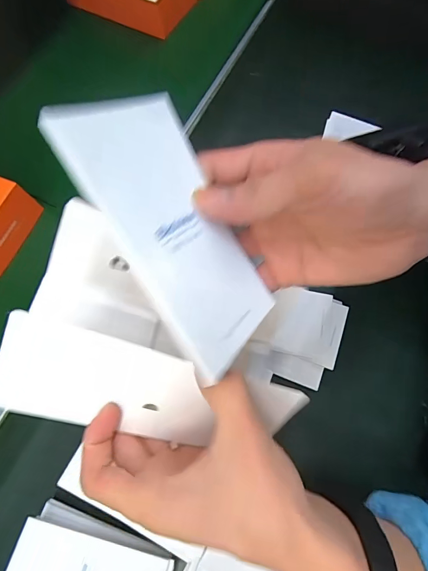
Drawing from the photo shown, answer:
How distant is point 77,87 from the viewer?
2.222 ft

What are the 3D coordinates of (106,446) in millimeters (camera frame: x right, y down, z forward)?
(-61, 92, 223)

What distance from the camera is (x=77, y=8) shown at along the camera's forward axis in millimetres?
571

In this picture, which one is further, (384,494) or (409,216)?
(384,494)

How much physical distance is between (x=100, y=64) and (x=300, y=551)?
28.12 inches

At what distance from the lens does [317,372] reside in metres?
0.362

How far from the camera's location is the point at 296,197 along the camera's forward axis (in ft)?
0.555

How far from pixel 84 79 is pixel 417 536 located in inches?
30.43

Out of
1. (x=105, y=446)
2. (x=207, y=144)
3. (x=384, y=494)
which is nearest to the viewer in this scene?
(x=105, y=446)

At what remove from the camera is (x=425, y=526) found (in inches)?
9.22

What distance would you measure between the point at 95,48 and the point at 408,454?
0.724 meters

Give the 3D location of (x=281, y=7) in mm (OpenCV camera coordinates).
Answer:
(98, -392, 489)

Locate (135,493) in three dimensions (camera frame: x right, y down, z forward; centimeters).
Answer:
(-3.8, 10.6, 19.6)

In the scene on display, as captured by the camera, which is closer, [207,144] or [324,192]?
[324,192]

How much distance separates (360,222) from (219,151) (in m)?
0.083

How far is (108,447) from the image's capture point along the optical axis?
8.77 inches

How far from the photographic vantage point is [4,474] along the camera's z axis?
0.356 meters

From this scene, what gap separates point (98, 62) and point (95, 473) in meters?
0.648

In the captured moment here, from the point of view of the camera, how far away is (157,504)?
19.1 cm

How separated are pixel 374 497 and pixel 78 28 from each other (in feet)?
2.439

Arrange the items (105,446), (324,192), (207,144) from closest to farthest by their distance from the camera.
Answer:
(324,192)
(105,446)
(207,144)

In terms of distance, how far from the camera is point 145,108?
0.543 feet
